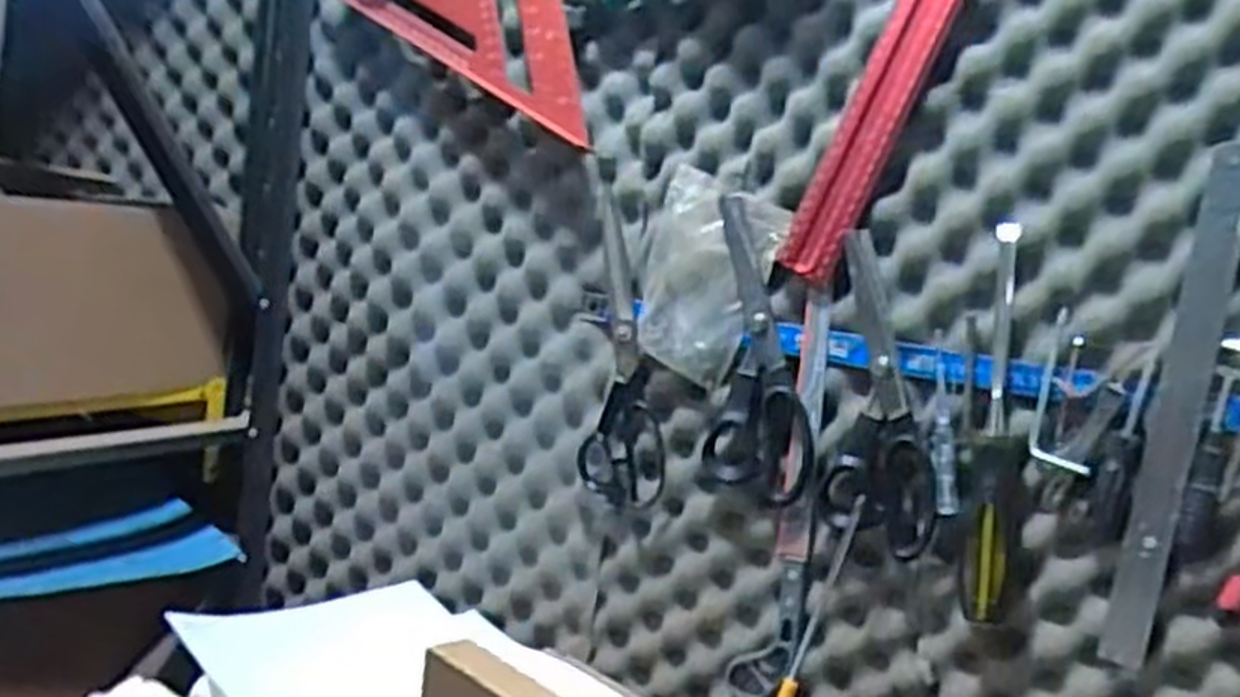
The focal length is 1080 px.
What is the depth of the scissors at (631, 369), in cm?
85.0
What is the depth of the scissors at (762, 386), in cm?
78.7
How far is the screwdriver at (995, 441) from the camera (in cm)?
71.0
